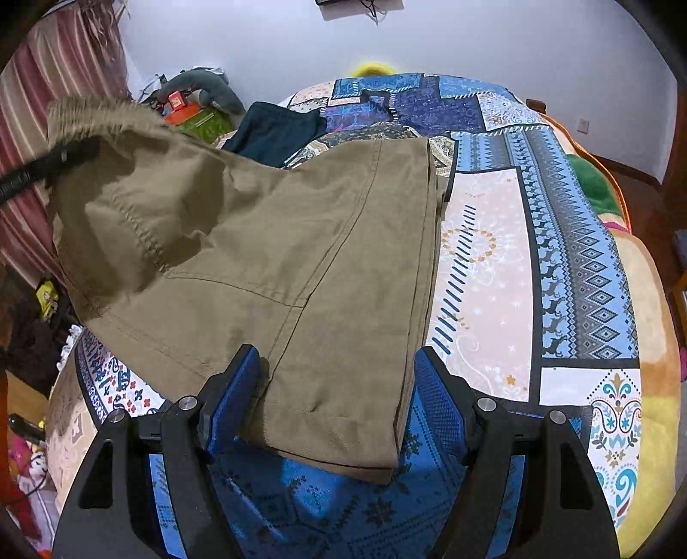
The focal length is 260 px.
Tell me: the surface at x=458, y=448 or the hem @ x=344, y=452, which is nearer the camera?
=> surface at x=458, y=448
Point to a dark teal garment, then give the depth in m.
=> x=275, y=133, 0.47 meters
Is there a blue patchwork bedspread in this image? Yes or no?
=> Yes
Where in the image do you see the olive-khaki cotton pants, and how far from the camera (in m)?
=> x=301, y=267, 0.17 meters
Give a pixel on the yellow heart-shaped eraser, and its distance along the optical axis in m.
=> No yellow heart-shaped eraser in this image
